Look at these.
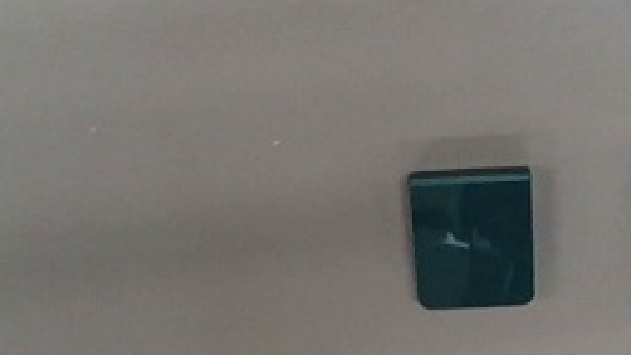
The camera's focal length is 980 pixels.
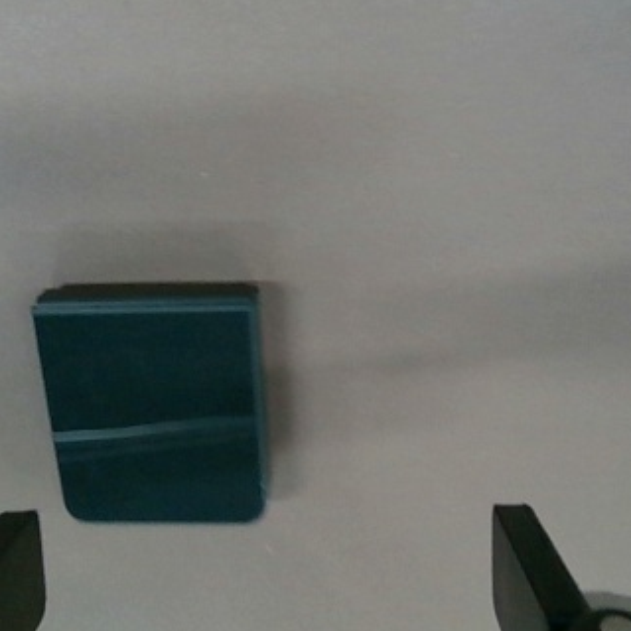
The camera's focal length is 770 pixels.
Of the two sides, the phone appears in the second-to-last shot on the right.
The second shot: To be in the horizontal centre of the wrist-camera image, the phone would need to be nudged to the right.
